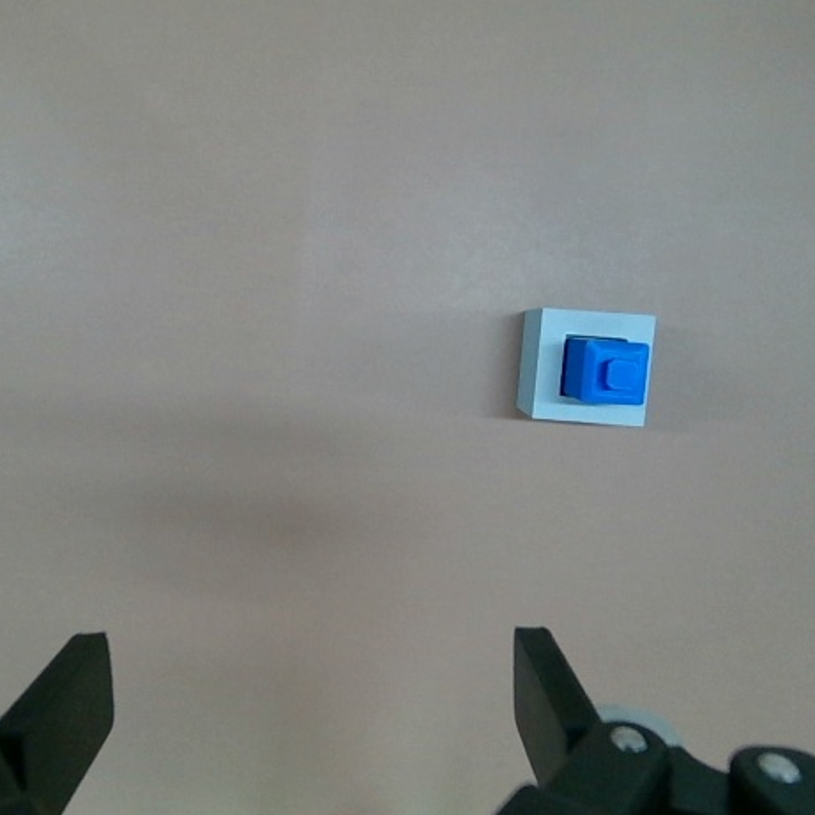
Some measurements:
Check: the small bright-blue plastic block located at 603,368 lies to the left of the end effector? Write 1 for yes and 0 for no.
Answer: 0
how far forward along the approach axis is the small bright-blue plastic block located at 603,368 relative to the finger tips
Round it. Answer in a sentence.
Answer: Counting only the direction the gripper points, the small bright-blue plastic block located at 603,368 is ahead of the jaw tips by 37 cm.
